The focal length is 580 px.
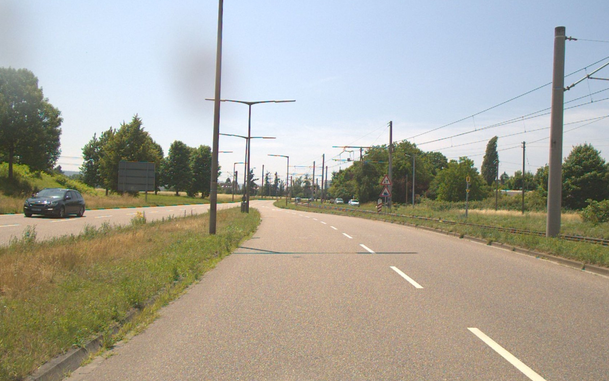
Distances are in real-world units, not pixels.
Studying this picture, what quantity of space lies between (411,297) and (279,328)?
8.93 ft

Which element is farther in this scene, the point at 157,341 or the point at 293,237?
the point at 293,237

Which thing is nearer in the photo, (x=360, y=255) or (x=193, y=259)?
(x=193, y=259)

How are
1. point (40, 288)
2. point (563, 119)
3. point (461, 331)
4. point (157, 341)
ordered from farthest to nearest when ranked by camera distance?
point (563, 119) → point (40, 288) → point (461, 331) → point (157, 341)

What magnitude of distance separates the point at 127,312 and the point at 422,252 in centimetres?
1010

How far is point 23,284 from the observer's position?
802 centimetres

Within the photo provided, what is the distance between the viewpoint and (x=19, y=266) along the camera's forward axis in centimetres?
857

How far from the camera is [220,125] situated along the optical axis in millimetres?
19669

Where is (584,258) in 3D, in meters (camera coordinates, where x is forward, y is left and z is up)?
(12.73, -6.12, -1.41)

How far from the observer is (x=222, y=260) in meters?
13.8

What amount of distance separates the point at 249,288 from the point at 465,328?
392 cm

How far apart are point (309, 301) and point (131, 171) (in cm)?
6044

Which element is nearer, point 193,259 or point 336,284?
point 336,284

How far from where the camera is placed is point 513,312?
25.1 ft

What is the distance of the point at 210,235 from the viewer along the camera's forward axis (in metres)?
18.5

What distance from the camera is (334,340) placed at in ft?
20.1

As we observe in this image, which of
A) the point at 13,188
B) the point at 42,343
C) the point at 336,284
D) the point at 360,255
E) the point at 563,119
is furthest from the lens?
the point at 13,188

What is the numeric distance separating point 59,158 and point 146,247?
46772mm

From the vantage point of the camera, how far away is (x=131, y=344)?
19.6ft

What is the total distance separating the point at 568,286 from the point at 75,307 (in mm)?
7809

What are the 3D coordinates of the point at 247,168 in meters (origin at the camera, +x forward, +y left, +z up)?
(47.57, 4.61, 1.72)

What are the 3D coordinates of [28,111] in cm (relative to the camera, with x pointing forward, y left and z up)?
(5324, 2498, 678)

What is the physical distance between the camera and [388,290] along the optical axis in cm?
925
